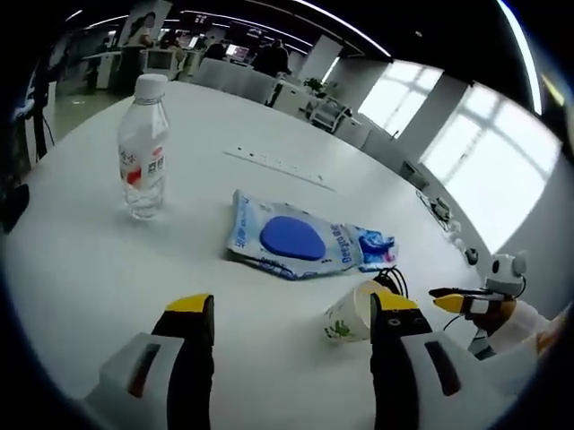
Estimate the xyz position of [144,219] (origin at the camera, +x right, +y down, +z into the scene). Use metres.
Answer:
(-0.195, 0.009, 0.194)

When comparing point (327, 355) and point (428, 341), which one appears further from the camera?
point (327, 355)

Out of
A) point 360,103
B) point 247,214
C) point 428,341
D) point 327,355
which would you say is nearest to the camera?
point 428,341

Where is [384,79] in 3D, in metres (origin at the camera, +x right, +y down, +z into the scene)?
(2.112, -3.079, 3.169)

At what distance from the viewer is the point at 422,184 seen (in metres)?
2.08

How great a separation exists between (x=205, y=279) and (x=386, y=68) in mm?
5136

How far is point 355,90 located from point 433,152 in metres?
3.10

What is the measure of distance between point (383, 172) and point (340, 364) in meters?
1.02

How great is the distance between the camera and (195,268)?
19.4 centimetres

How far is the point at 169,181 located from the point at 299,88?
331.7 cm

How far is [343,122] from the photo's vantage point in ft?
9.71

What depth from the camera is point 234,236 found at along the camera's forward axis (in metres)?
0.23

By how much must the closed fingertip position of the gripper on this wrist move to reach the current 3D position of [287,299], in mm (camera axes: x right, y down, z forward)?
(-4, 60, 100)

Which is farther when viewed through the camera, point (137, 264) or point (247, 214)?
point (247, 214)

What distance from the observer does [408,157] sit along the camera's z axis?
96.74 inches

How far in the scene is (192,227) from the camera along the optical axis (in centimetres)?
22.8

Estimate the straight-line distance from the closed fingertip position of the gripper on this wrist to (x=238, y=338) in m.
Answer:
0.10

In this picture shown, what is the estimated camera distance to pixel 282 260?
25.7 cm

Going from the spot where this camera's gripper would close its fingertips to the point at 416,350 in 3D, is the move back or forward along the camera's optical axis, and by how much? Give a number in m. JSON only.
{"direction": "back", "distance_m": 0.079}

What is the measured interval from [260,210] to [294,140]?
1.410 feet

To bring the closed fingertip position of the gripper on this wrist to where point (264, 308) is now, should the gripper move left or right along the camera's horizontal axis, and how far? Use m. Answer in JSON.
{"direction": "left", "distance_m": 0.031}

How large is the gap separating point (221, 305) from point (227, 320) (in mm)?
19

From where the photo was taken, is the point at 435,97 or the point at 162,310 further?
the point at 435,97

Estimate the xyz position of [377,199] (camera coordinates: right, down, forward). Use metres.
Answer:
(0.298, -0.048, 0.621)

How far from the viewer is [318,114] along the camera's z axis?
290.8 centimetres

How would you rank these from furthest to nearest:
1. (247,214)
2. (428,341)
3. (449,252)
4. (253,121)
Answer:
(449,252)
(253,121)
(247,214)
(428,341)

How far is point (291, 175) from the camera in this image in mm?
445
